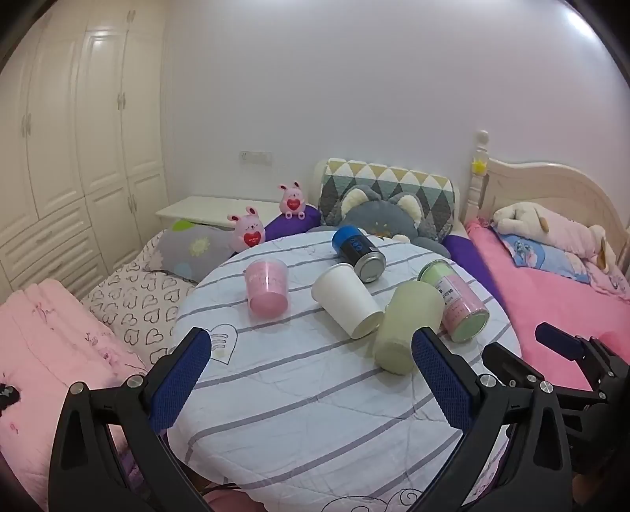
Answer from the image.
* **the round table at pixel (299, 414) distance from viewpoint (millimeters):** 210
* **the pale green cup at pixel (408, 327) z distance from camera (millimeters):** 243
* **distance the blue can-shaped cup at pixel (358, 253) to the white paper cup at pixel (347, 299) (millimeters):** 119
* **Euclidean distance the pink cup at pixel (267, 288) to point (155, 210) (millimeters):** 1925
